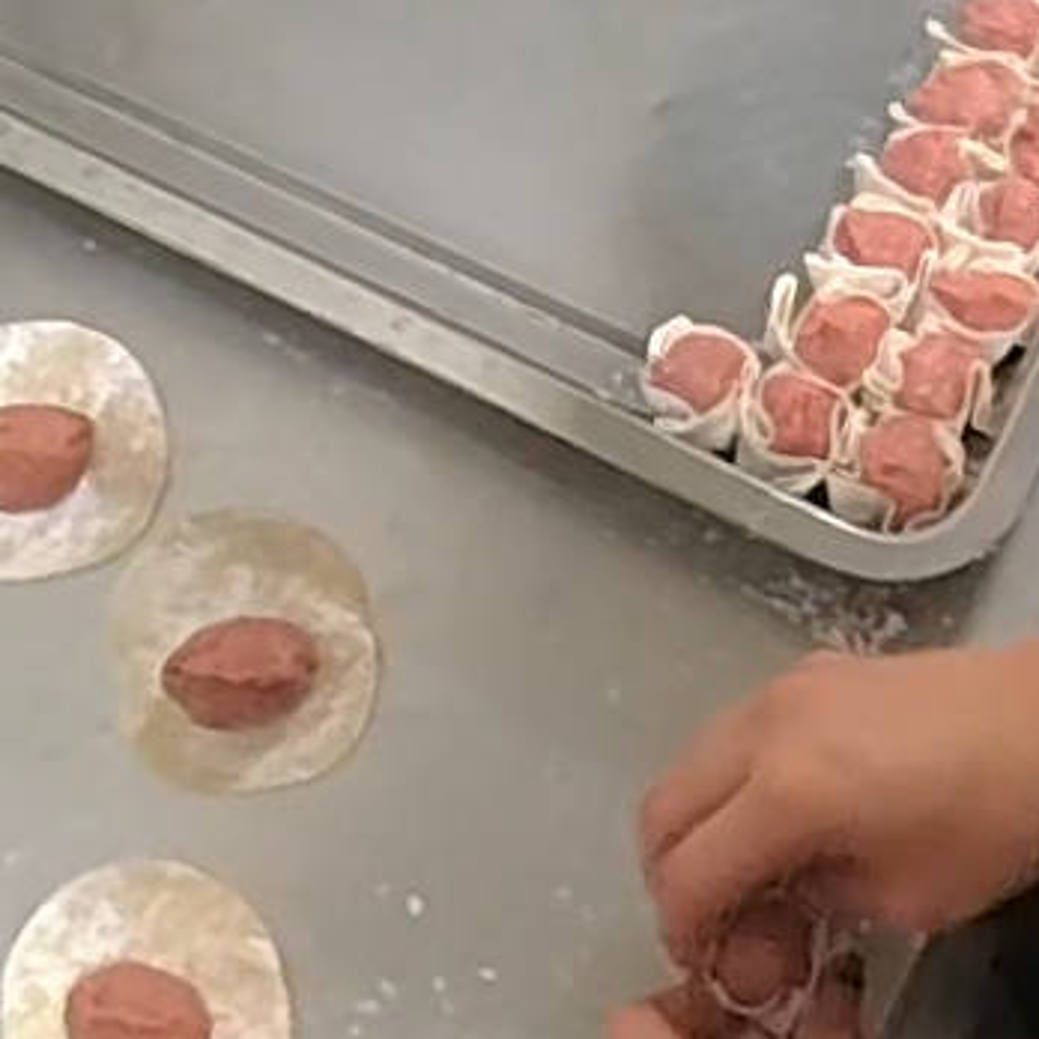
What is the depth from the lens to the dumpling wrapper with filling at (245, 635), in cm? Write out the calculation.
Edge pixels: (245, 512), (245, 795)
Real size across the view: about 8.3 cm
Apparent size = 795 - 512 = 283 px
Focal length: about 1730 px
Depth = focal length * real size / apparent size = 1730 * 8.3 / 283 = 50.7 cm
